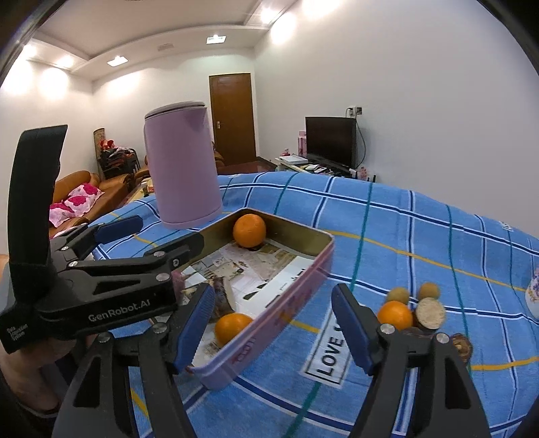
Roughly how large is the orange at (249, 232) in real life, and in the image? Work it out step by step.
Physical span ≈ 4.7 cm
Edges: (249, 213), (249, 247)
Span in the image = 247 - 213 = 34 px
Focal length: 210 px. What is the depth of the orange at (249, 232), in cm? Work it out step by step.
Depth = focal length × physical span / span in the image = 210 × 4.7 / 34 = 29.0 cm
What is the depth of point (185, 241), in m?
0.14
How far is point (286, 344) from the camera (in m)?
0.17
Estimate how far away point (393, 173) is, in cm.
133.2
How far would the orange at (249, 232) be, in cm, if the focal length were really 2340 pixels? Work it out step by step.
Depth = focal length × physical span / span in the image = 2340 × 4.7 / 34 = 323.5 cm
